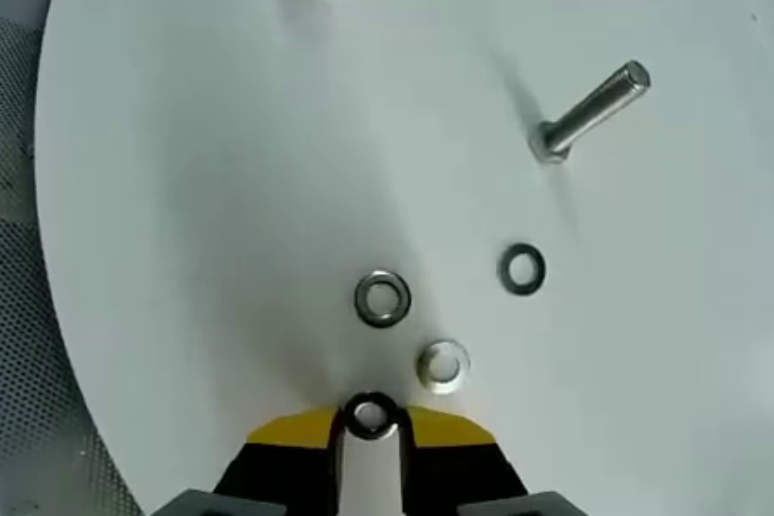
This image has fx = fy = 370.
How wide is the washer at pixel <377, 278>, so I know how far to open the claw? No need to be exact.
Approx. 19 millimeters

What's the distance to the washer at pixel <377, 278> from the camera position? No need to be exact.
Approx. 127 millimeters

